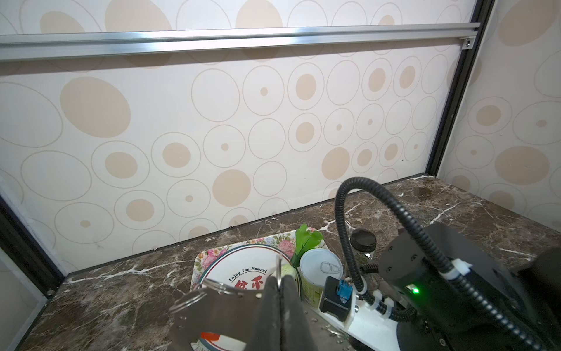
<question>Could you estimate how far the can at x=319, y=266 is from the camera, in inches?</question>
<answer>13.8in</answer>
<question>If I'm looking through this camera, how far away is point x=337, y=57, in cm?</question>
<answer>49.6cm</answer>
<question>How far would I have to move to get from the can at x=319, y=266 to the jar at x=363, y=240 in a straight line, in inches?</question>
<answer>3.5in</answer>
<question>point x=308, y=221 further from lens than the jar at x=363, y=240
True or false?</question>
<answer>true</answer>
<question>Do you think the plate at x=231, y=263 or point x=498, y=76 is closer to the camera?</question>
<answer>the plate at x=231, y=263</answer>
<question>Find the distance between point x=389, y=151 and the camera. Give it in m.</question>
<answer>0.690m</answer>
